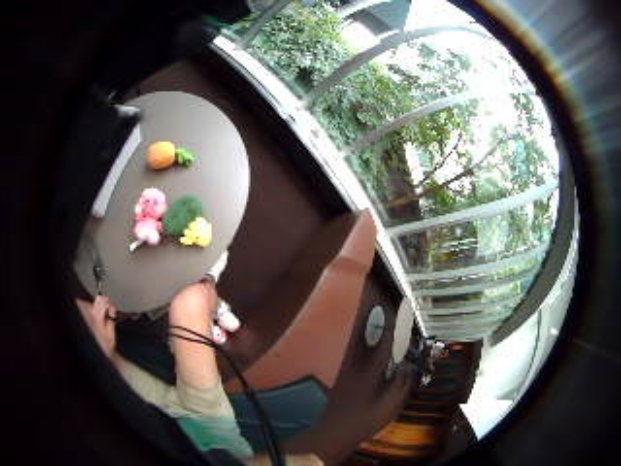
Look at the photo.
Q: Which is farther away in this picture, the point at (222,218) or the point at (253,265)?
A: the point at (253,265)
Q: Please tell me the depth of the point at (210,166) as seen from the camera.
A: 45.7 cm
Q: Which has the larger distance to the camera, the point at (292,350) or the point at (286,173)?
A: the point at (286,173)
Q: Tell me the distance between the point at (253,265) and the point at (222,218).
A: 59.1 cm
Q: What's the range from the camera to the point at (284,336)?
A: 53.9 cm
